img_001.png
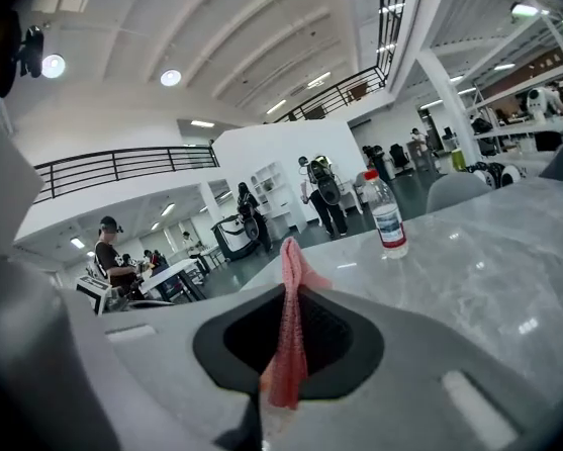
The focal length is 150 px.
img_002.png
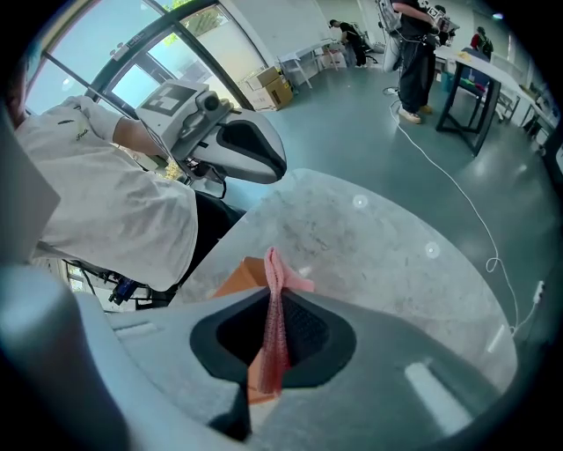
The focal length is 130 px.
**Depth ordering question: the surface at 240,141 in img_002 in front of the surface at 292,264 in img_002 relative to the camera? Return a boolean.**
true

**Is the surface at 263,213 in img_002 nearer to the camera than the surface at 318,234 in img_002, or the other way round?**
the surface at 318,234 in img_002

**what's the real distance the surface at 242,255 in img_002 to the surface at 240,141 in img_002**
0.6 ft

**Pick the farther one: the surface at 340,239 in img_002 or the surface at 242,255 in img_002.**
the surface at 242,255 in img_002

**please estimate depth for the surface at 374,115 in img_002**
3.4 ft

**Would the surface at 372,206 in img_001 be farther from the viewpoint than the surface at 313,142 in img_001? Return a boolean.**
false

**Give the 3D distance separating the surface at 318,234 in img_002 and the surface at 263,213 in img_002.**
0.4 ft

